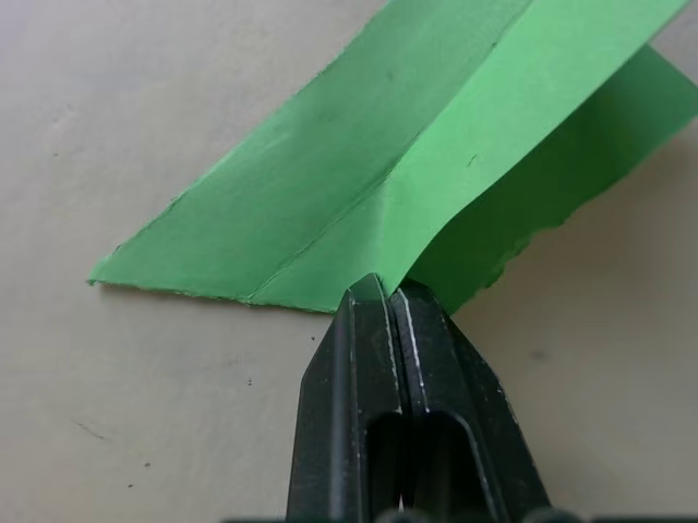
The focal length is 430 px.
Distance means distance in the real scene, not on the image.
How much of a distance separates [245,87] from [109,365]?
3.43 inches

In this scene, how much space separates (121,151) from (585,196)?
0.411 ft

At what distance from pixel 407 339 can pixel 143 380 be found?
3.11 inches

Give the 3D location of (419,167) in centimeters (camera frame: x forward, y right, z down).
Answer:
(10.7, 1.7, -2.3)

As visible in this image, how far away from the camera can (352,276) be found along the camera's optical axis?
0.336 ft

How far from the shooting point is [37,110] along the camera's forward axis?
13.6cm

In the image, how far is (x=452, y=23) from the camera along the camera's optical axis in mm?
113

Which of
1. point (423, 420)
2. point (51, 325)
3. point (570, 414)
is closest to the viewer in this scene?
point (423, 420)

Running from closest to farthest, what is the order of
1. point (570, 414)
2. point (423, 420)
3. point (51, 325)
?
point (423, 420), point (570, 414), point (51, 325)

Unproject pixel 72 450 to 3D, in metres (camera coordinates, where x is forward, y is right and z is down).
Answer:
(0.110, -0.072, 0.050)

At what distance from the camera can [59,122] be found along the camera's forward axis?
0.438 ft

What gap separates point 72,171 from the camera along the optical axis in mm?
128

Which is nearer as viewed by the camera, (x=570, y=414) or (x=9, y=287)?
(x=570, y=414)

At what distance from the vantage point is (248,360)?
10.9 centimetres

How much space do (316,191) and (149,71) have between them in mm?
74

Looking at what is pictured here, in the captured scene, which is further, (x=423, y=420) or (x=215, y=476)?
(x=215, y=476)

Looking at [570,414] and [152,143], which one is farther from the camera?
[152,143]

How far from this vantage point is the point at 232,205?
0.359ft

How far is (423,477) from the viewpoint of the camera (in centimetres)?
6.1

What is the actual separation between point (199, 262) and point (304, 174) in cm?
3.5

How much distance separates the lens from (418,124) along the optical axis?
11.2 cm

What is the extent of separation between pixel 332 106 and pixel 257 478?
0.096m

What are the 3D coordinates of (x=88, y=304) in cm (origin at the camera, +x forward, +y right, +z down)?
(11.7, -7.2, 1.2)
